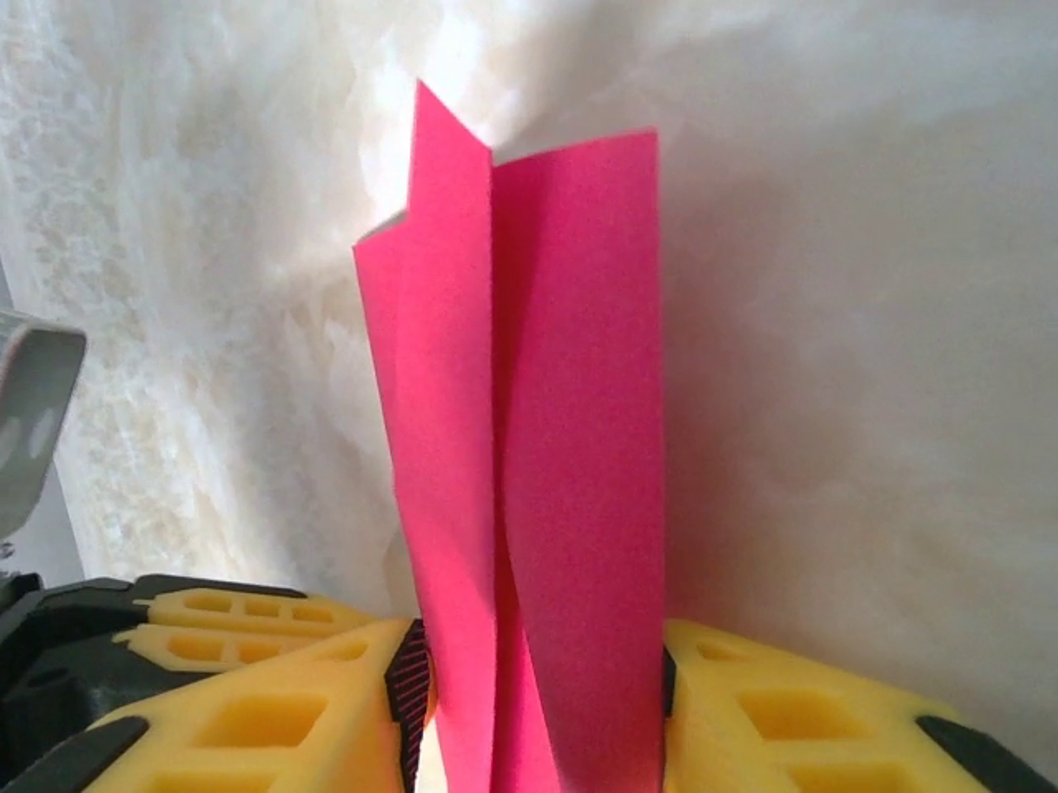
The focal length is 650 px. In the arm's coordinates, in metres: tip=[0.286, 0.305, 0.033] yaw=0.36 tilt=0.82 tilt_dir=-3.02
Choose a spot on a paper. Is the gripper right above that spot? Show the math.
Paper: pixel (541, 384)
Spot straight below the gripper: (533, 649)
Error right in the picture ≈ 0.000 m
Error up in the picture ≈ 0.039 m
Picture right, in the arm's axes = (cos(yaw), sin(yaw)) = (cos(0.36), sin(0.36)) = (0.936, 0.352)
Picture up, in the arm's axes = (-sin(yaw), cos(yaw)) = (-0.352, 0.936)
Move = error right × picture right + error up × picture up = 0.000 × (0.936, 0.352) + 0.039 × (-0.352, 0.936) = (-0.014, 0.037) m
New position = tip + move = (0.286, 0.305) + (-0.014, 0.037) = (0.272, 0.342) m
Distance to move = √((-0.014)² + 0.037²) = 0.040 m
Lined up (within 0.02 m)? 0.040 ≥ 0.02, so no
